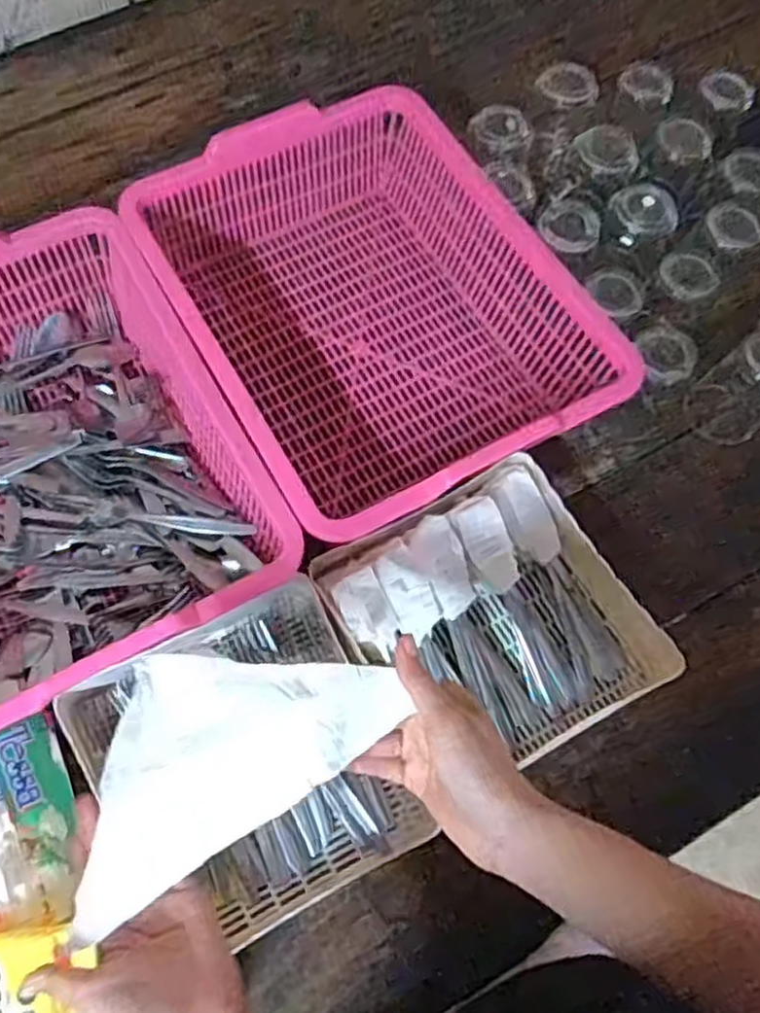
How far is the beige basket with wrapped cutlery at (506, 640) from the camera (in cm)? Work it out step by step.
Opposite edges: (435, 502), (573, 738)
Actual size ~ 21.8 cm
Size in pixels = sqrt((573 - 435)**2 + (738 - 502)**2) = 273 px
Focal length ~ 760 px
Distance from the camera = focal length * actual size / size in pixels = 760 * 21.8 / 273 = 60.7 cm
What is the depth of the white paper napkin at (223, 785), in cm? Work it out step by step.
Opposite edges: (71, 932), (410, 696)
Actual size ~ 22.2 cm
Size in pixels = sqrt((410 - 71)**2 + (932 - 696)**2) = 413 px
Distance from the camera = focal length * actual size / size in pixels = 760 * 22.2 / 413 = 40.9 cm
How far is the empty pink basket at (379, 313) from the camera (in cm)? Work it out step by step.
Opposite edges: (276, 111), (486, 469)
Actual size ~ 37.8 cm
Size in pixels = sqrt((486 - 276)**2 + (469 - 111)**2) = 415 px
Distance from the camera = focal length * actual size / size in pixels = 760 * 37.8 / 415 = 69.2 cm
